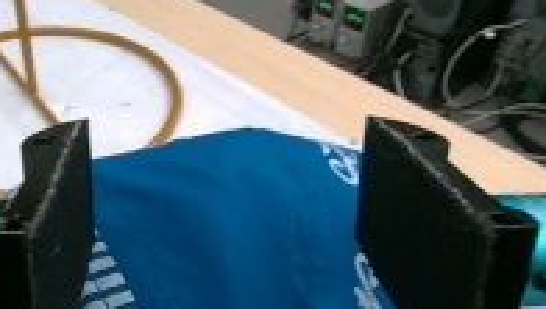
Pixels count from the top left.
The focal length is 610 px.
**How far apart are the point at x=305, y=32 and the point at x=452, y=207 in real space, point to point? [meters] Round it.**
1.80

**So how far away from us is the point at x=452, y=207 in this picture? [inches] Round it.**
3

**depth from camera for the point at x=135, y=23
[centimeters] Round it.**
40

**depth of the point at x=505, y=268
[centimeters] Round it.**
8

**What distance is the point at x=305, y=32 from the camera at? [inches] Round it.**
73

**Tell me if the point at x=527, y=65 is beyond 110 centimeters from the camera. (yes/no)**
Yes.

